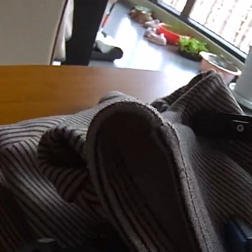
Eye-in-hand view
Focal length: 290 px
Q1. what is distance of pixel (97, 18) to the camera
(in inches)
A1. 54.9 inches

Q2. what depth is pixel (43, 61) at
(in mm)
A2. 830 millimetres

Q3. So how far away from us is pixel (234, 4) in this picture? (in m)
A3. 2.443 metres

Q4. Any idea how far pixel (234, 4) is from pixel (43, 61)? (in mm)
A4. 2270 millimetres

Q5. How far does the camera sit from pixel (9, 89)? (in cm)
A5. 29.4 centimetres

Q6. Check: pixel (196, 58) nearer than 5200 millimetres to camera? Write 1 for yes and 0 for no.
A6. 1

